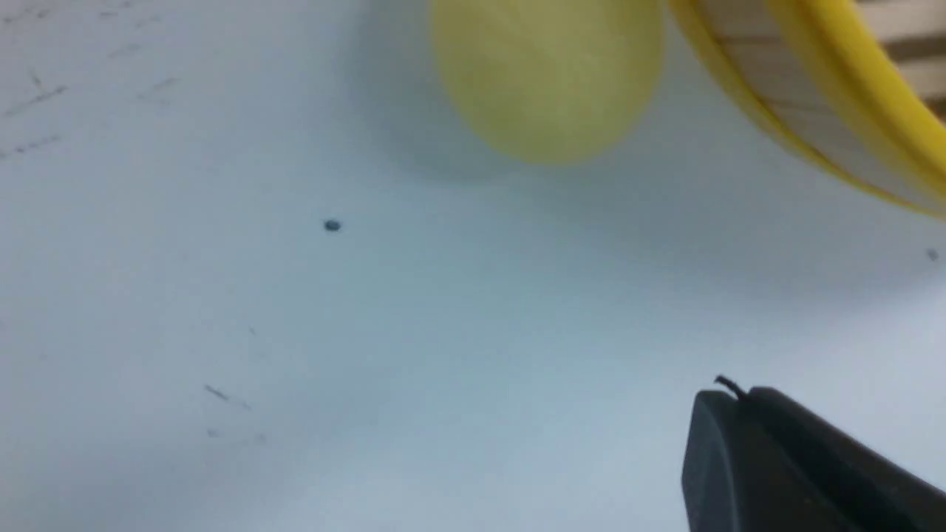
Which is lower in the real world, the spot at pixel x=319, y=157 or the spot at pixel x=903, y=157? The spot at pixel x=319, y=157
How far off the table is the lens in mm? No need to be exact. ~183 millimeters
